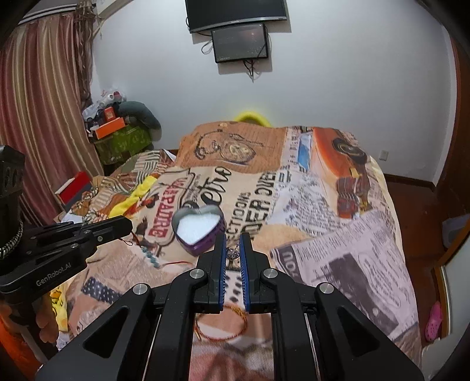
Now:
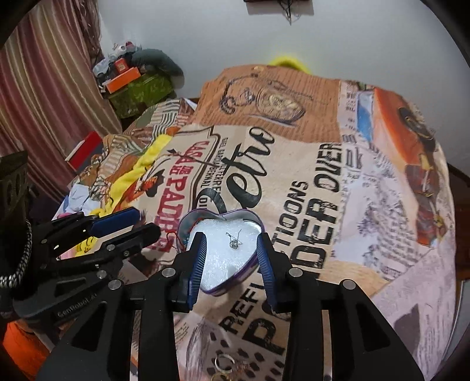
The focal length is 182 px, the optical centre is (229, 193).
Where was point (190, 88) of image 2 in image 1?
[166, 141]
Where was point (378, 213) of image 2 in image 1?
[298, 201]
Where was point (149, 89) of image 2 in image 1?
[131, 139]
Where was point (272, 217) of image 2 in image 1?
[228, 211]
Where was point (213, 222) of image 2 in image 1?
[193, 215]
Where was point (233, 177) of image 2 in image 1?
[205, 193]
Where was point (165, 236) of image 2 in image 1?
[162, 229]
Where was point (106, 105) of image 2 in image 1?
[91, 149]
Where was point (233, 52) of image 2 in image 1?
[204, 109]
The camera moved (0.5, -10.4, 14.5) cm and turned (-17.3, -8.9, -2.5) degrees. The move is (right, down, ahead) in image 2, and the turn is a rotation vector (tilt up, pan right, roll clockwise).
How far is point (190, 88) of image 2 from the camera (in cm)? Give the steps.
In image 1: (166, 141)
Lens distortion: too large to triangulate
Depth ≈ 142.0 cm
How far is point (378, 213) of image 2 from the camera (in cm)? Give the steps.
In image 1: (298, 201)
Lens distortion: too large to triangulate
Depth ≈ 17.4 cm
